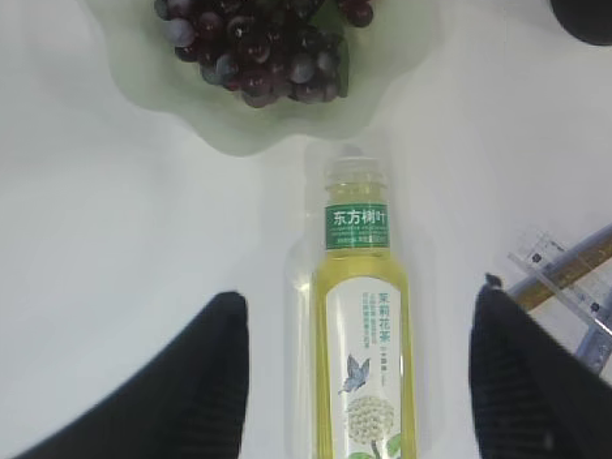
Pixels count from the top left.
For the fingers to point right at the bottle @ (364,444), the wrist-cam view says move down.
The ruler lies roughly 14.3 in from the fingertips.
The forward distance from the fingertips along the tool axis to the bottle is 7.1 in.
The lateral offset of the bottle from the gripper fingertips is 0.2 in right.
